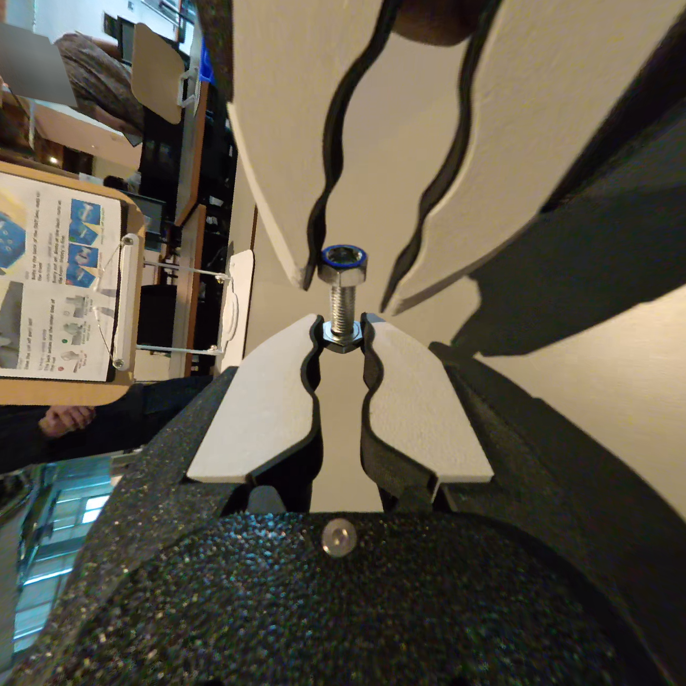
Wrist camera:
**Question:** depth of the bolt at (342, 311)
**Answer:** 11.1 centimeters

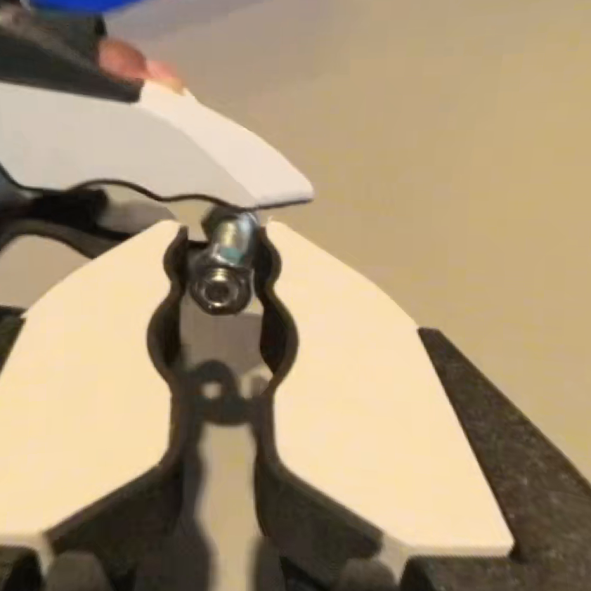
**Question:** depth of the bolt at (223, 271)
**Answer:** 13.3 centimeters

